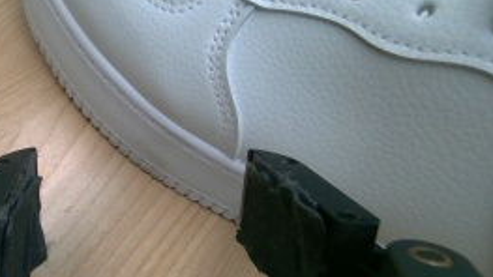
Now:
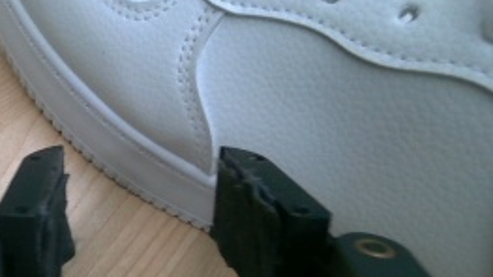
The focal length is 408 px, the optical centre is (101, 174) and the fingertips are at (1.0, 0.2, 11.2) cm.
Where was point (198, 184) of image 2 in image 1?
[222, 168]
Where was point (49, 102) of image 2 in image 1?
[81, 89]
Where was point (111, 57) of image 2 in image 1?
[146, 46]
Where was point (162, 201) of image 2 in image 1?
[184, 186]
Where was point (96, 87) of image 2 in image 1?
[129, 74]
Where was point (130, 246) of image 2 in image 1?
[153, 228]
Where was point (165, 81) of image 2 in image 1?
[197, 69]
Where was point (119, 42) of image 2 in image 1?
[154, 32]
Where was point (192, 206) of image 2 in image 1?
[213, 191]
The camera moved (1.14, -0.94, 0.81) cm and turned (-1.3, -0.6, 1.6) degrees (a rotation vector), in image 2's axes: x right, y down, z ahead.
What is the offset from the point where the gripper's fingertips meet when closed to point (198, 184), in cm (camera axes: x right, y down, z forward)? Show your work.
In image 1: (222, 168)
Lens distortion: small
Corrected for the turn = (222, 168) rotated by (1.3, 0.6, -1.6) degrees = (226, 155)
Parallax in y = 155 - 184 = -29 px
Pixels from centre = 155 - 174 = -19 px
Depth = (focal length * move down - pixels from centre * move ahead) / parallax = (408 * (-0.94) - (-19) * 0.81) / (-29) = (-383.52 - (-15.39)) / (-29) = -368.13 / (-29) = 12.7 cm
Right of the camera = (x - centre x) * depth / focal length = (198 - 101) * 12.7 / 408 = 3.0 cm
Down from the camera = (y - centre y) * depth / focal length = (184 - 174) * 12.7 / 408 = 0.3 cm
Offset = (right, down, depth) - fingertips = (3.0, 0.3, 12.7) - (1.0, 0.2, 11.2) = (2.0, 0.1, 1.5) cm
Is that point where the fingertips would close? maybe
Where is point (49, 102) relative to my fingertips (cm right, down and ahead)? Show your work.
In image 1: (81, 89)
Lens distortion: small
Corrected for the turn = (81, 89) rotated by (1.3, 0.6, -1.6) degrees = (83, 80)
Parallax in x = 83 - 49 = 34 px
Pixels from centre = 83 - 101 = -18 px
Depth = (focal length * move right - pixels from centre * move ahead) / parallax = (408 * 1.14 - (-18) * 0.81) / 34 = (465.12 - (-14.58)) / 34 = 479.7 / 34 = 14.1 cm
Right of the camera = (x - centre x) * depth / focal length = (49 - 101) * 14.1 / 408 = -1.8 cm
Down from the camera = (y - centre y) * depth / focal length = (102 - 174) * 14.1 / 408 = -2.5 cm
Offset = (right, down, depth) - fingertips = (-1.8, -2.5, 14.1) - (1.0, 0.2, 11.2) = (-2.8, -2.7, 2.9) cm
Is that point where the fingertips would close? no
